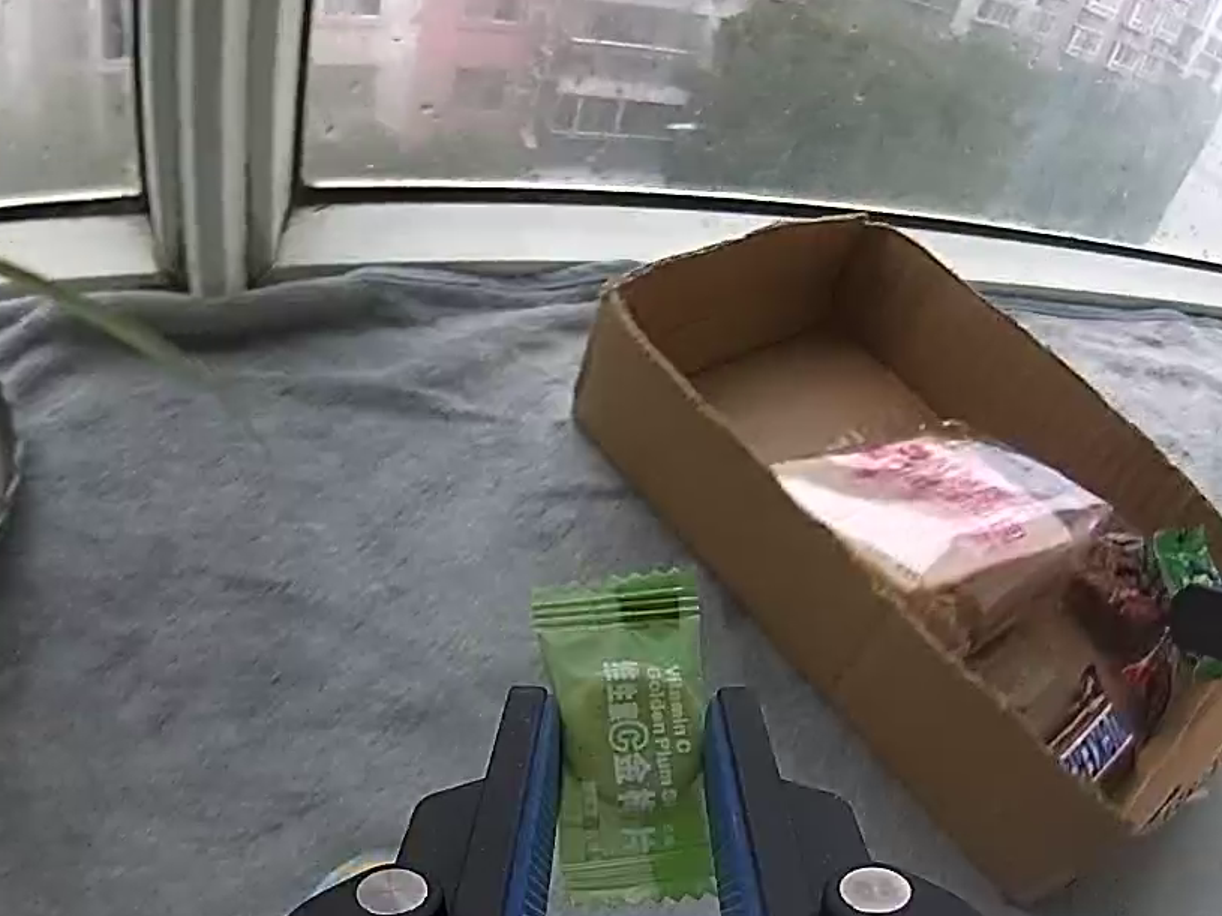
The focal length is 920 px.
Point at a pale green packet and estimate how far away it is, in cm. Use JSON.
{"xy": [619, 648], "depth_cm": 12.5}
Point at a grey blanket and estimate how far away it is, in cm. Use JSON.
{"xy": [245, 628], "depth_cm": 26.4}
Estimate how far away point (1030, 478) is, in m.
0.316
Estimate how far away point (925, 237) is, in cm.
50.9
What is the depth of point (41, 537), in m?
0.263
